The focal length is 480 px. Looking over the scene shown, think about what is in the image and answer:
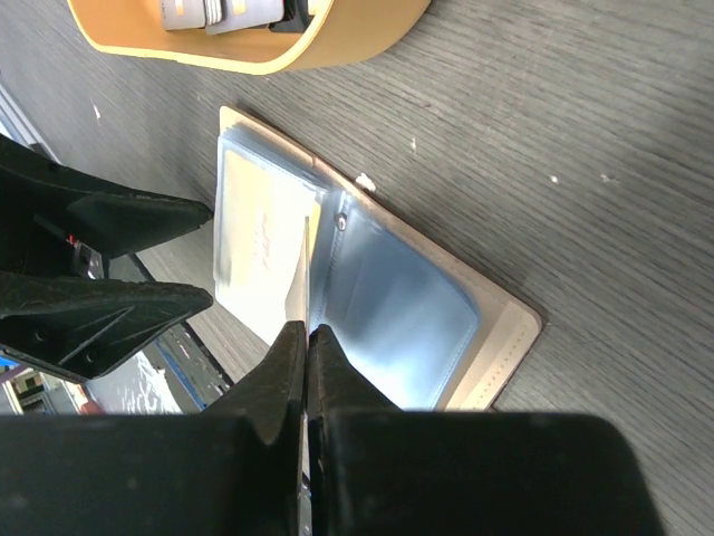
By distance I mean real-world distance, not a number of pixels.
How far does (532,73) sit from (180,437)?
0.393 ft

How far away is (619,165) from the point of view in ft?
0.374

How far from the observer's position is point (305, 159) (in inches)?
7.38

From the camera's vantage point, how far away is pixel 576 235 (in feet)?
0.414

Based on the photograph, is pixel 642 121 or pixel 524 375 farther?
pixel 524 375

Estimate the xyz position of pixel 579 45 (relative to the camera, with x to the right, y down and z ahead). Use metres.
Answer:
(0.049, -0.050, 0.112)

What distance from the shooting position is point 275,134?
19.4cm

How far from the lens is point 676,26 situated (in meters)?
0.099

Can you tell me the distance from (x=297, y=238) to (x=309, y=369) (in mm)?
95

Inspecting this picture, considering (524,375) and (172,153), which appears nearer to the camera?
(524,375)

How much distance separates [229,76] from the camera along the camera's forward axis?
0.695 ft

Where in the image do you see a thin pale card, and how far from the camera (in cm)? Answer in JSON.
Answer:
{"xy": [307, 274], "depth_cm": 19.5}

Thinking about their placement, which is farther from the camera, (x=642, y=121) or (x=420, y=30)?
(x=420, y=30)

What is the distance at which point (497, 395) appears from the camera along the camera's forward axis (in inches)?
6.24

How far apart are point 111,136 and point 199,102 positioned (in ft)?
0.496

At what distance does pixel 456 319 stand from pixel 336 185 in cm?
6.5

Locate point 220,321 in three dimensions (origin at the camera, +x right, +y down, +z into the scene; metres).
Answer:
(-0.088, 0.034, 0.304)

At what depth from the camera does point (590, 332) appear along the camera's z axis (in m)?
0.131
